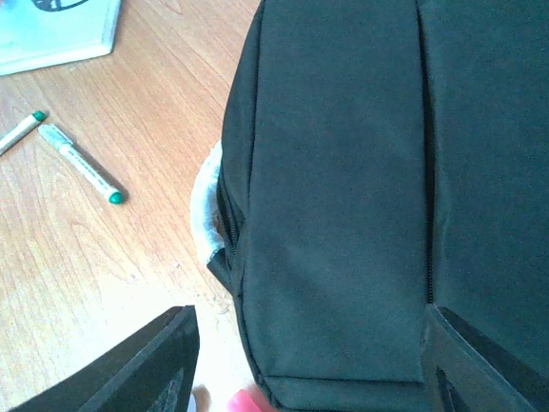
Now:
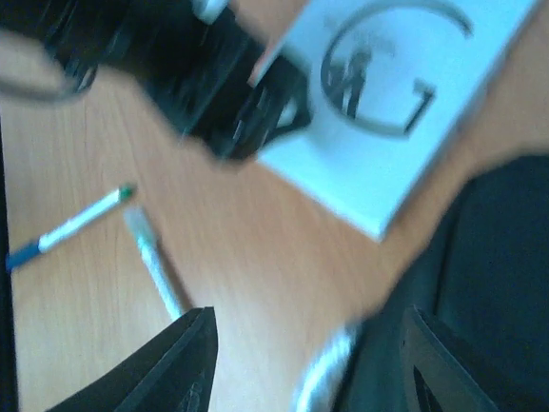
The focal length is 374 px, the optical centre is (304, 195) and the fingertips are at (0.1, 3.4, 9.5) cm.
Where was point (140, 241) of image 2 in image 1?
[58, 145]
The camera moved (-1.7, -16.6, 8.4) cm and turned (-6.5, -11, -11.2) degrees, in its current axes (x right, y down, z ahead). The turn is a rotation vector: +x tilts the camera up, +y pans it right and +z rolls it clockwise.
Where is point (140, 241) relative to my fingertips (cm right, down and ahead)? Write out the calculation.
Same point in image 1: (58, 145)
Lens distortion: small
Without the rotation = (58, 145) rotated by (6.5, 11, 11.2) degrees = (162, 71)
Parallax in y = 71 - 241 = -170 px
Pixels from centre = 71 - 195 = -124 px
Depth = (focal length * move down - pixels from centre * move ahead) / parallax = (374 * (-16.6) - (-124) * 8.4) / (-170) = (-6208.4 - (-1041.6)) / (-170) = -5166.8 / (-170) = 30.4 cm
Right of the camera = (x - centre x) * depth / focal length = (140 - 304) * 30.4 / 374 = -13.3 cm
Down from the camera = (y - centre y) * depth / focal length = (241 - 195) * 30.4 / 374 = 3.7 cm
From the fingertips = (right, down, depth) - fingertips = (-13.3, 3.7, 30.4) - (0.1, 3.4, 9.5) = (-13.4, 0.3, 20.9) cm
Between the fingers? no
